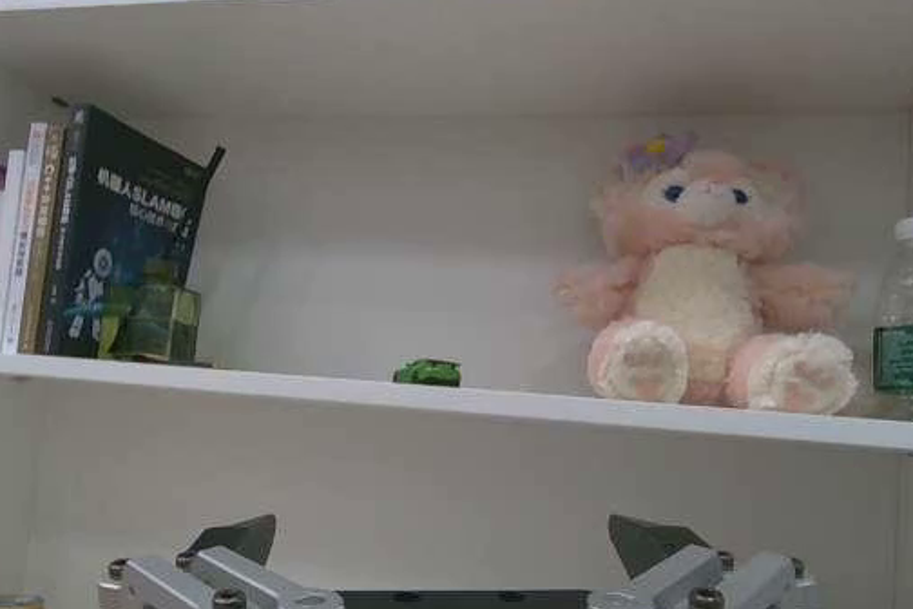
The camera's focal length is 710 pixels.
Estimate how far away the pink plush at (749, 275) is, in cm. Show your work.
True size ≈ 20.1 cm
Edge pixels: (605, 264), (849, 283)
Size in pixels = √((849 − 605)² + (283 − 264)²) = 245 px
Depth = focal length × true size / size in pixels = 710 × 20.1 / 245 = 58.2 cm
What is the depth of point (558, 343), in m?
0.77
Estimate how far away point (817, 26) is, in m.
0.58
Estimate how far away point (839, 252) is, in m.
0.71
